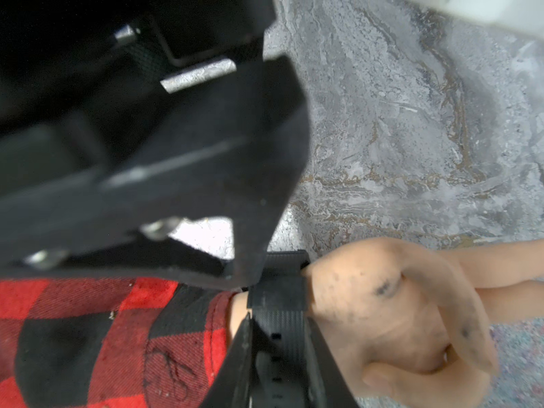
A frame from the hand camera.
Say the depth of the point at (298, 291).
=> 0.089 m
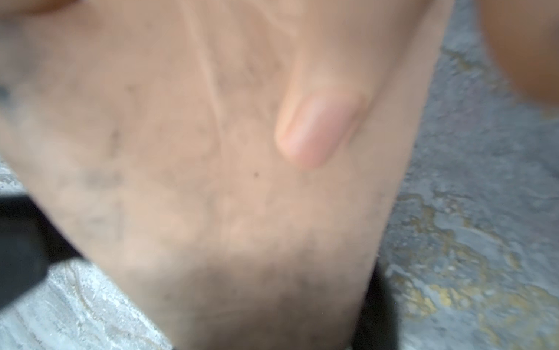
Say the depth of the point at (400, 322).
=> 0.109 m
